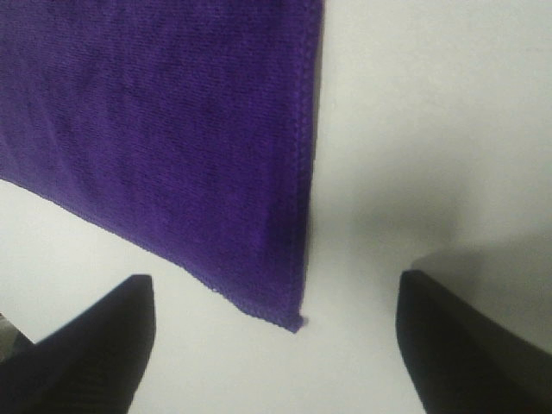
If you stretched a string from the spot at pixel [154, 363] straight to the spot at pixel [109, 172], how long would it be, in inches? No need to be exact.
4 inches

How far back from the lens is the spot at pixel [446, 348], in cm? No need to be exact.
9 centimeters

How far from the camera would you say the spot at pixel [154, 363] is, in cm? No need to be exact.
22 centimeters

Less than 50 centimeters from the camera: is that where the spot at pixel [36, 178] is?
yes

